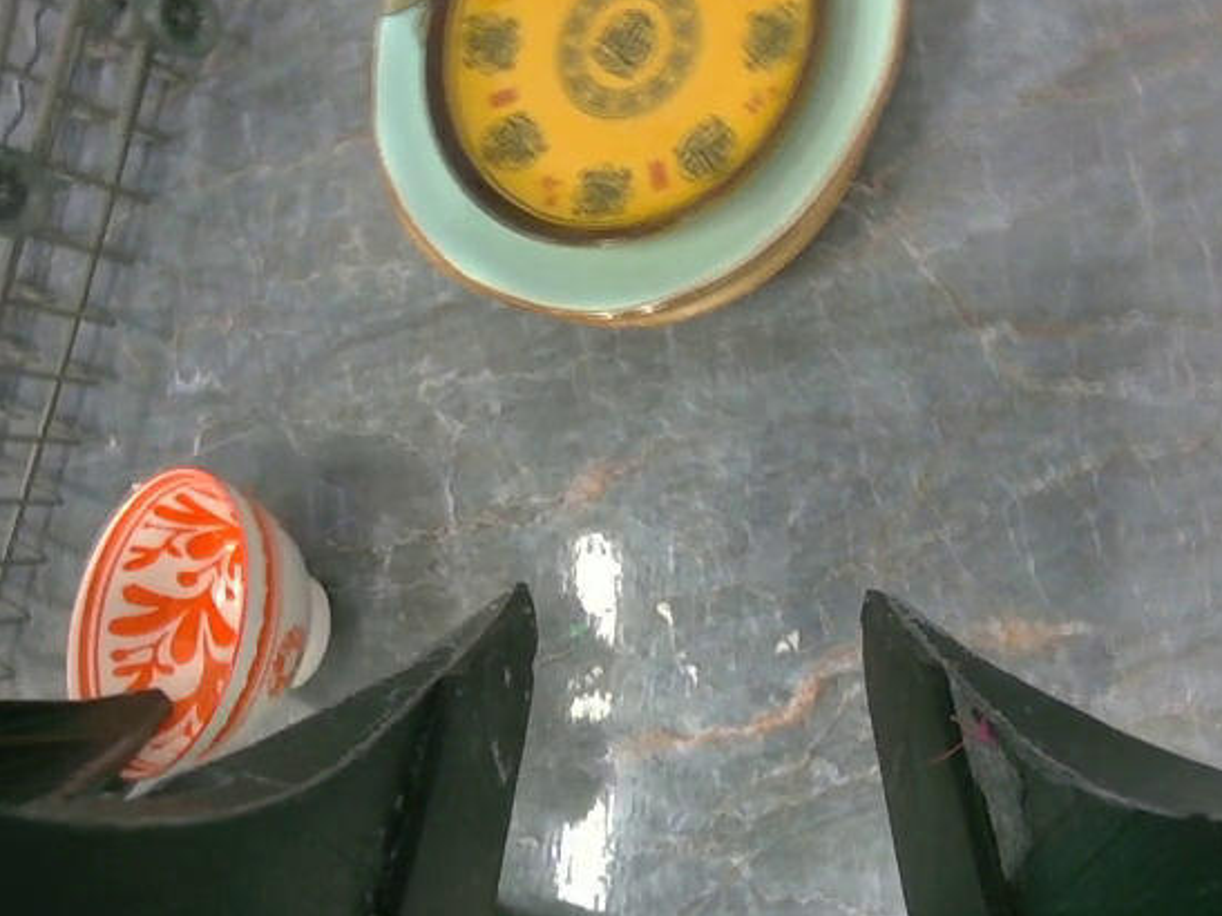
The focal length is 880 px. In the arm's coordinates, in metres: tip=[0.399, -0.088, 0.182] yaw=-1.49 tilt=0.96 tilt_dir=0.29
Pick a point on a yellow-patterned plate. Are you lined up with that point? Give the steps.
Yellow-patterned plate: at (606, 88)
Going straight down, the gripper lands at: (833, 579)
Gap right in the image ≈ -0.075 m
Gap up in the image ≈ 0.175 m
Image right, in the arm's axes = (cos(yaw), sin(yaw)) = (cos(-1.49), sin(-1.49)) = (0.081, -0.997)
Image up, in the arm's axes = (-sin(yaw), cos(yaw)) = (0.997, 0.081)
Move = gap right * image right + gap up * image up = -0.075 * (0.081, -0.997) + 0.175 * (0.997, 0.081) = (0.168, 0.089) m
New position = tip + move = (0.399, -0.088) + (0.168, 0.089) = (0.567, 0.001) m
Distance to move = sqrt(0.168^2 + 0.089^2) = 0.190 m
Lined up (within 0.02 m)? 0.190 >= 0.02, so no
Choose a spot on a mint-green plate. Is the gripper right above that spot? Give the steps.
Mint-green plate: at (664, 278)
Going straight down, the gripper lands at: (833, 579)
Gap right in the image ≈ -0.051 m
Gap up in the image ≈ 0.101 m
Image right, in the arm's axes = (cos(yaw), sin(yaw)) = (cos(-1.49), sin(-1.49)) = (0.081, -0.997)
Image up, in the arm's axes = (-sin(yaw), cos(yaw)) = (0.997, 0.081)
Move = gap right * image right + gap up * image up = -0.051 * (0.081, -0.997) + 0.101 * (0.997, 0.081) = (0.097, 0.059) m
New position = tip + move = (0.399, -0.088) + (0.097, 0.059) = (0.496, -0.029) m
Distance to move = sqrt(0.097^2 + 0.059^2) = 0.114 m
Lined up (within 0.02 m)? 0.114 >= 0.02, so no
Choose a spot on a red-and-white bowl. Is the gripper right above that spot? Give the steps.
Red-and-white bowl: at (199, 608)
Going straight down, the gripper lands at: (833, 579)
Gap right in the image ≈ -0.271 m
Gap up in the image ≈ -0.015 m
Image right, in the arm's axes = (cos(yaw), sin(yaw)) = (cos(-1.49), sin(-1.49)) = (0.081, -0.997)
Image up, in the arm's axes = (-sin(yaw), cos(yaw)) = (0.997, 0.081)
Move = gap right * image right + gap up * image up = -0.271 * (0.081, -0.997) + (-0.015) * (0.997, 0.081) = (-0.037, 0.269) m
New position = tip + move = (0.399, -0.088) + (-0.037, 0.269) = (0.362, 0.181) m
Distance to move = sqrt((-0.037)^2 + 0.269^2) = 0.272 m
Lined up (within 0.02 m)? 0.272 >= 0.02, so no
